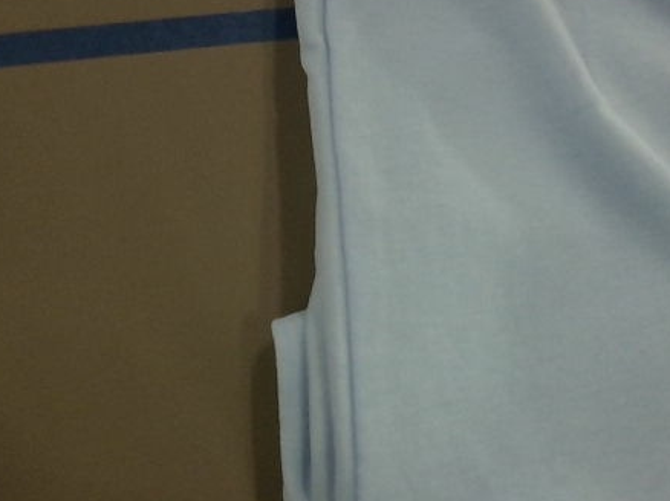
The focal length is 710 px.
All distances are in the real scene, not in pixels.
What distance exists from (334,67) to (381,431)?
10.0 centimetres

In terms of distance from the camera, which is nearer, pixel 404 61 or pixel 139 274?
pixel 139 274

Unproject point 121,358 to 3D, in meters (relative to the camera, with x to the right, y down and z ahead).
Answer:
(-0.053, 0.027, 0.174)

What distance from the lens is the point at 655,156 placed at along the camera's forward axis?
0.204 meters

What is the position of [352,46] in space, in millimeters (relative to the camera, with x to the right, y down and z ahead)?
(5, -58, 204)

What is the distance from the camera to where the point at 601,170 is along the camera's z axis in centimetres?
20.1

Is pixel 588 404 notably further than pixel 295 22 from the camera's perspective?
No

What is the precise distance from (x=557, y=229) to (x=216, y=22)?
0.365 feet

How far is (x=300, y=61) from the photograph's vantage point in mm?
203

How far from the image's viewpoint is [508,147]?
0.201 metres

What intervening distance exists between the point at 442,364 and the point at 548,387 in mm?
28

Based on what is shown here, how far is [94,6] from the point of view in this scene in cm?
20.0

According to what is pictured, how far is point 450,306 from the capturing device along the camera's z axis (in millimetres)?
186

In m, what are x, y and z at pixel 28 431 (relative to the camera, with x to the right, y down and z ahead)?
(-0.073, 0.043, 0.167)

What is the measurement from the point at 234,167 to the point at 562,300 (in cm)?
9.4

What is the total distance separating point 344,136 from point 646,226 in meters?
0.087

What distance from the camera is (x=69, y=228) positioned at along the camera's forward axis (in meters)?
0.182

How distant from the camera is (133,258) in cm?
18.1

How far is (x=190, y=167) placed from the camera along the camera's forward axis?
19.0 cm

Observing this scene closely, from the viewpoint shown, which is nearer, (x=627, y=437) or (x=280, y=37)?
(x=627, y=437)

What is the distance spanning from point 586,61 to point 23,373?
6.96 inches
